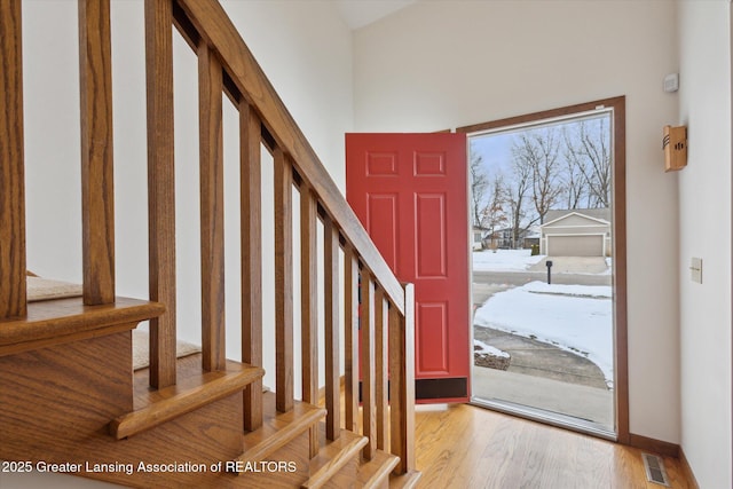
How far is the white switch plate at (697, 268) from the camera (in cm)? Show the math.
Edges: (696, 257), (696, 282)
Physical span ≈ 12.1 cm
Span in pixels = 282 - 257 = 25 px
Focal length ≈ 370 px
Depth = focal length * physical span / span in pixels = 370 * 12.1 / 25 = 179.1 cm
